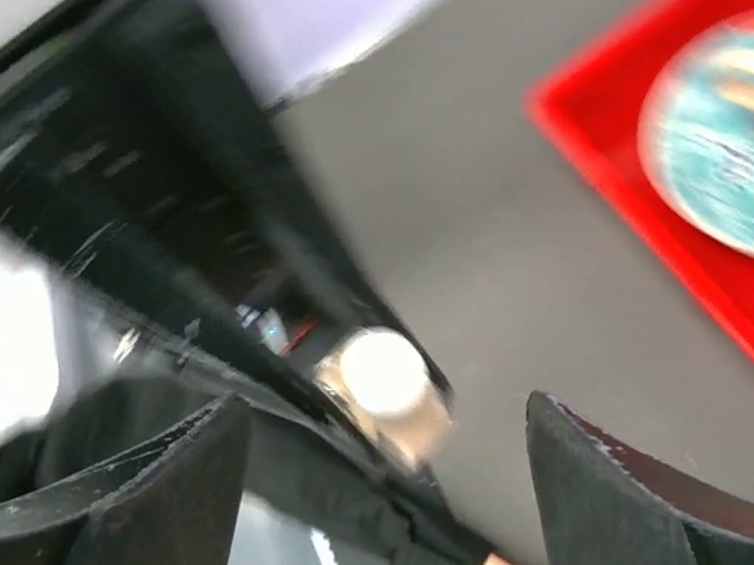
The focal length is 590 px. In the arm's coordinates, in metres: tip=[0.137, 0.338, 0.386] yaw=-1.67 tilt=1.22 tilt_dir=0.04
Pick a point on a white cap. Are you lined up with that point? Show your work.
White cap: pixel (382, 366)
Going straight down, the gripper lands at: (389, 402)
Offset right in the picture ≈ 0.000 m
Offset up in the picture ≈ 0.008 m
Picture right, in the arm's axes = (cos(yaw), sin(yaw)) = (cos(-1.67), sin(-1.67)) = (-0.099, -0.995)
Picture up, in the arm's axes = (-sin(yaw), cos(yaw)) = (0.995, -0.099)
Move = offset right * picture right + offset up * picture up = 0.000 * (-0.099, -0.995) + 0.008 * (0.995, -0.099) = (0.008, -0.001) m
Goal = tip + move = (0.137, 0.338) + (0.008, -0.001) = (0.145, 0.337) m
Distance to move = sqrt(0.008^2 + (-0.001)^2) = 0.008 m
Lined up (within 0.02 m)? 0.008 < 0.02, so yes
